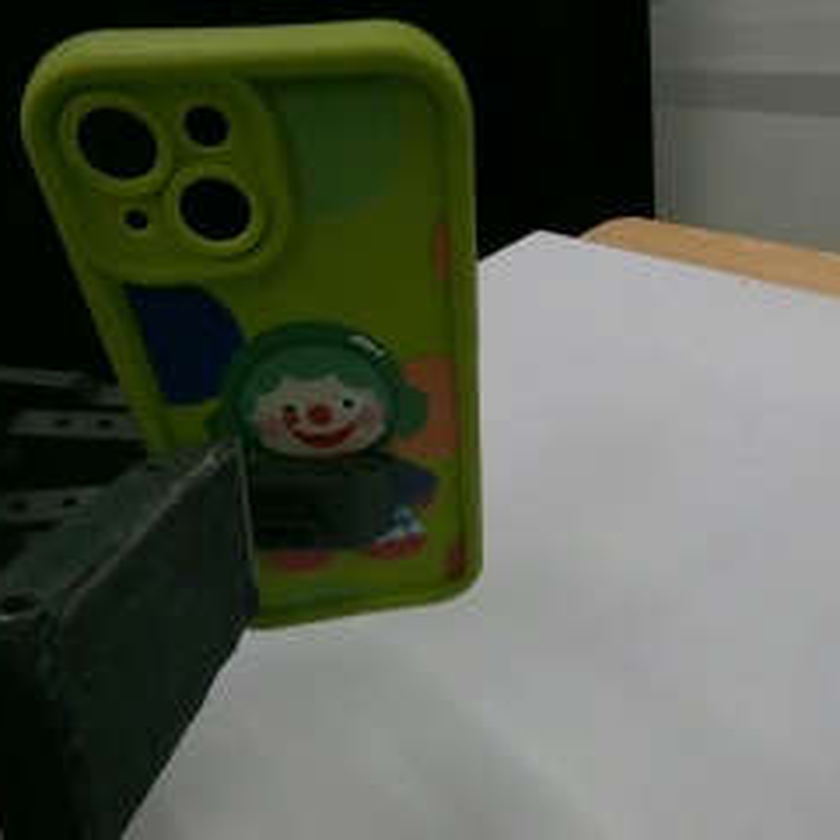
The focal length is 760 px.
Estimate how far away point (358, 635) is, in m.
0.299
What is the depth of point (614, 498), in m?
0.341
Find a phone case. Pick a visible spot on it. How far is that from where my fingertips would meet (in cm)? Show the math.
Where the fingertips would meet: pixel (582, 476), depth: about 11.2 cm
Phone case: pixel (250, 152), depth: about 12.8 cm
Forward = object depth - fingertip depth = 12.8 - 11.2 = 1.6 cm
Right of the fingertips: about -5.5 cm
Down from the fingertips: about -5.4 cm
Straight-line distance = sqrt(forward^2 + right^2 + down^2) = sqrt(1.6^2 + (-5.5)^2 + (-5.4)^2) = 7.9 cm
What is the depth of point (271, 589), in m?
0.188
